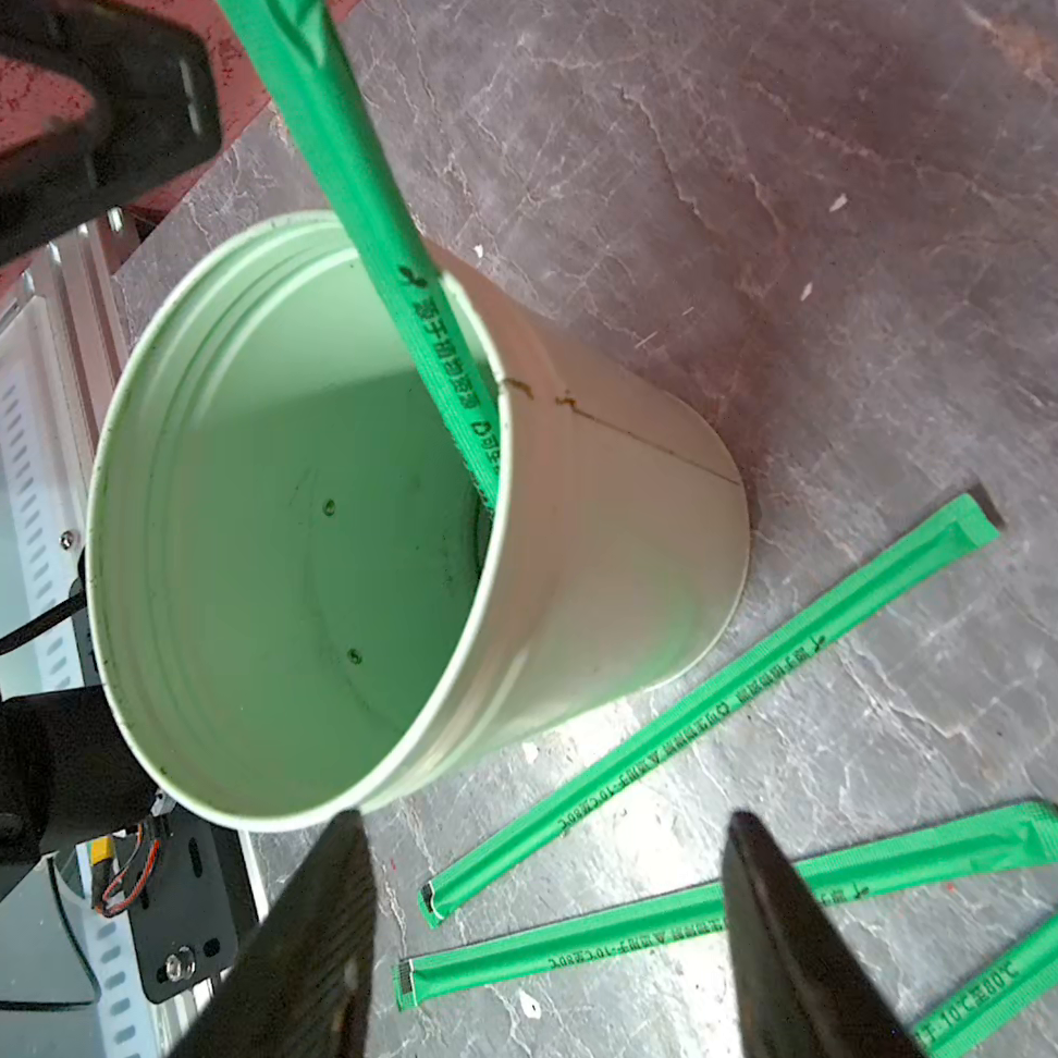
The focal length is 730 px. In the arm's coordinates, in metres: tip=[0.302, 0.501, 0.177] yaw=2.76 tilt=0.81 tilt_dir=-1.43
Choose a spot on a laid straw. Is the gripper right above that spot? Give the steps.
Laid straw: pixel (1017, 835)
Where the gripper would land: (786, 716)
Error right in the picture ≈ 0.059 m
Error up in the picture ≈ -0.025 m
Picture right, in the arm's axes = (cos(yaw), sin(yaw)) = (cos(2.76), sin(2.76)) = (-0.928, 0.372)
Picture up, in the arm's axes = (-sin(yaw), cos(yaw)) = (-0.372, -0.928)
Move = error right * picture right + error up * picture up = 0.059 * (-0.928, 0.372) + (-0.025) * (-0.372, -0.928) = (-0.045, 0.045) m
Target = tip + move = (0.302, 0.501) + (-0.045, 0.045) = (0.257, 0.546) m
Distance to move = sqrt((-0.045)^2 + 0.045^2) = 0.064 m
Lined up (within 0.02 m)? 0.064 >= 0.02, so no
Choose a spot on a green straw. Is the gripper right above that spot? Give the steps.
Green straw: pixel (951, 531)
Where the gripper would land: (786, 716)
Error right in the picture ≈ 0.050 m
Error up in the picture ≈ 0.051 m
Picture right, in the arm's axes = (cos(yaw), sin(yaw)) = (cos(2.76), sin(2.76)) = (-0.928, 0.372)
Picture up, in the arm's axes = (-sin(yaw), cos(yaw)) = (-0.372, -0.928)
Move = error right * picture right + error up * picture up = 0.050 * (-0.928, 0.372) + 0.051 * (-0.372, -0.928) = (-0.065, -0.029) m
Target = tip + move = (0.302, 0.501) + (-0.065, -0.029) = (0.237, 0.472) m
Distance to move = sqrt((-0.065)^2 + (-0.029)^2) = 0.071 m
Lined up (within 0.02 m)? 0.071 >= 0.02, so no
